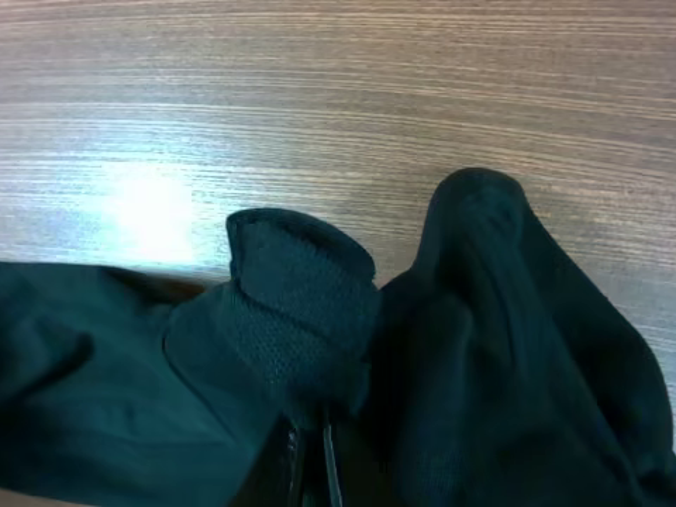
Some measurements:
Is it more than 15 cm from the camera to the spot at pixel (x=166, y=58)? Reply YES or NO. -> YES
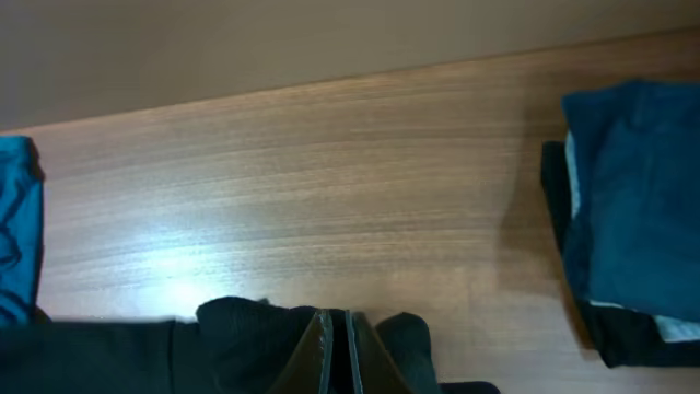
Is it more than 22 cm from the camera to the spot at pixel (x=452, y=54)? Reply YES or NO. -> YES
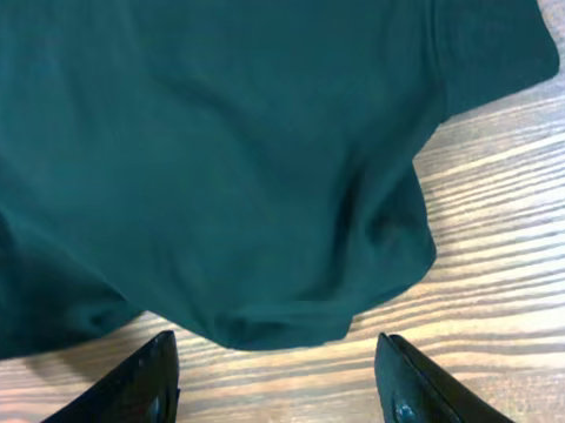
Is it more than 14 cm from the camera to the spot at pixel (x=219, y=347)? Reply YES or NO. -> YES
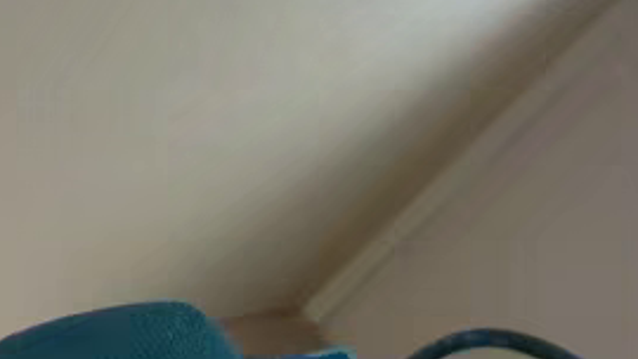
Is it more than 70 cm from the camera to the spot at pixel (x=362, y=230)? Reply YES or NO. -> YES
